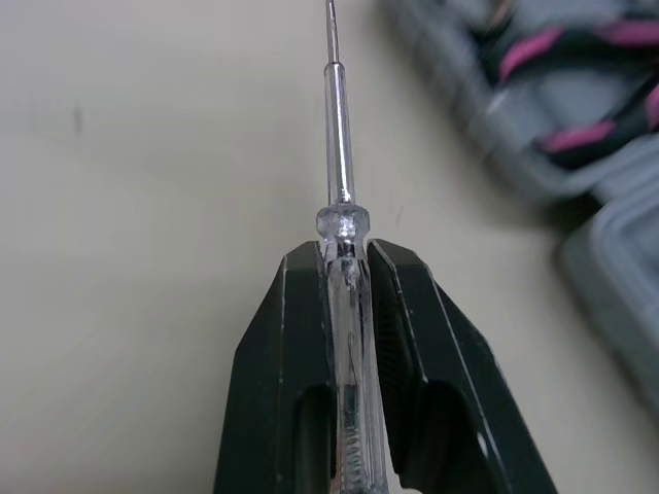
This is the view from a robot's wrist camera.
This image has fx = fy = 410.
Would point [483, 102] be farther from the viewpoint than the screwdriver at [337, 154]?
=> yes
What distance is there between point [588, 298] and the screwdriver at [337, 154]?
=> I'd say 9.5 cm.
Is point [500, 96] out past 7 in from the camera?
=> no
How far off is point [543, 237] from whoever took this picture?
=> 13.8 cm from the camera.
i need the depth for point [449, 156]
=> Estimated at 14.5 cm.
